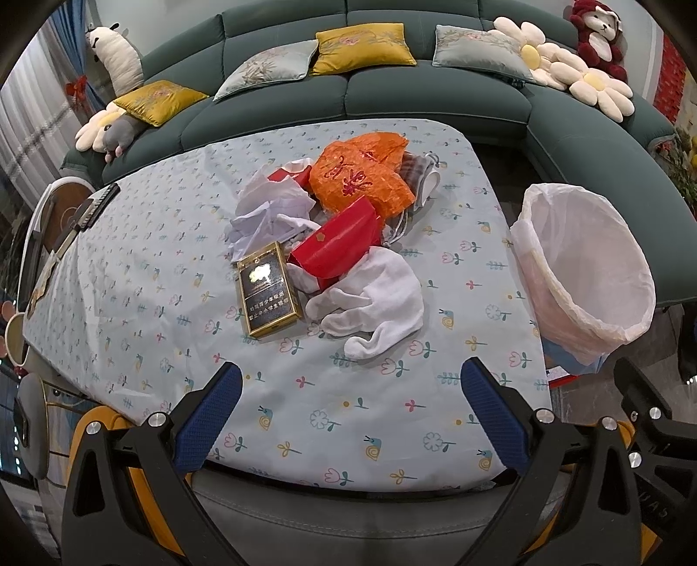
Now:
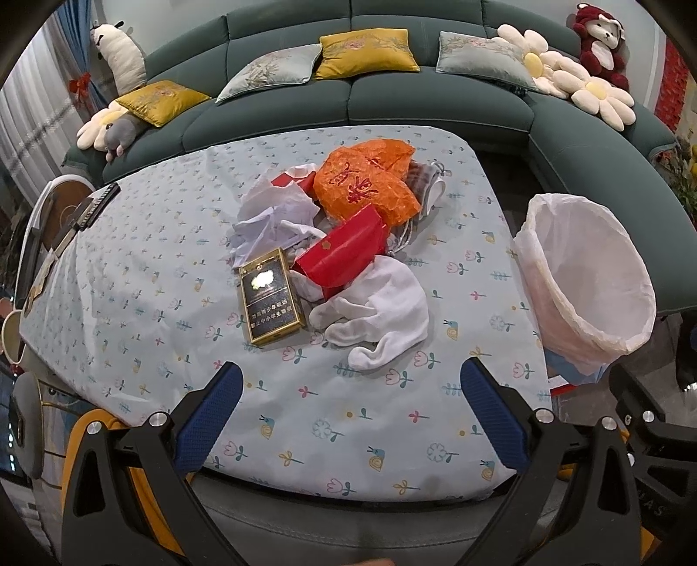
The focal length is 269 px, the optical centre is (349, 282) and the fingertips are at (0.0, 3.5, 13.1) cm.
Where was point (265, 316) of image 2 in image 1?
[263, 308]
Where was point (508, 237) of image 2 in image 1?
[504, 227]
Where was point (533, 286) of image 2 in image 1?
[529, 275]
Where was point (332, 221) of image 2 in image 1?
[328, 214]
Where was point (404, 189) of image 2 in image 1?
[398, 180]
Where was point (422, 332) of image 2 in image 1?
[417, 321]
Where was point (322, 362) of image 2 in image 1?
[318, 352]
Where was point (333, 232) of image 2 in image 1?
[327, 224]
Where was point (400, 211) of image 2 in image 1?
[394, 203]
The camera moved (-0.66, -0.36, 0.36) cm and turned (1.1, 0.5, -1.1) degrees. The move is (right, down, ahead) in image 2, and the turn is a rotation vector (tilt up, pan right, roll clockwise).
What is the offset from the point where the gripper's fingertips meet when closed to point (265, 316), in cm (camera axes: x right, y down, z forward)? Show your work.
In image 1: (263, 308)
Lens distortion: small
Corrected for the turn = (263, 308) rotated by (-1.1, -0.5, 1.1) degrees = (260, 312)
Parallax in x = 260 - 265 = -5 px, too small to triangulate
Estimated depth ≈ 24.8 cm
Right of the camera ≈ -8.0 cm
Down from the camera ≈ 3.2 cm
Offset = (right, down, depth) - fingertips = (-8.0, 3.2, 24.8) - (0.0, 3.5, 13.1) = (-8.0, -0.3, 11.7) cm
Would closing now pinch that exact spot? no
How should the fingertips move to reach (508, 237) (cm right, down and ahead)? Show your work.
In image 1: (504, 227)
Lens distortion: too large to triangulate
Estimated depth ≈ 28.8 cm
Right of the camera ≈ 19.7 cm
Down from the camera ≈ -5.7 cm
Offset = (right, down, depth) - fingertips = (19.7, -5.7, 28.8) - (0.0, 3.5, 13.1) = (19.7, -9.2, 15.7) cm
Would closing now pinch that exact spot? no
